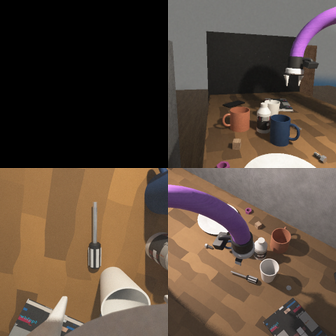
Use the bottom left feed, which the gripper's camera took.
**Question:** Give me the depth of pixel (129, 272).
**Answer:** The distance between the camera and pixel (129, 272) comes out to 31.1 cm.

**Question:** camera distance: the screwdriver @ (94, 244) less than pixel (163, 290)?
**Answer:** Yes

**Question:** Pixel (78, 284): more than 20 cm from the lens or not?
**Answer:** Yes

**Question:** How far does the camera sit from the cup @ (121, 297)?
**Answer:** The depth at the cup @ (121, 297) is 28.9 cm.

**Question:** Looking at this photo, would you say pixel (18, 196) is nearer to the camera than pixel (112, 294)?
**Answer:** Yes

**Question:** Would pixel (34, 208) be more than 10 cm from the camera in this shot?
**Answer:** Yes

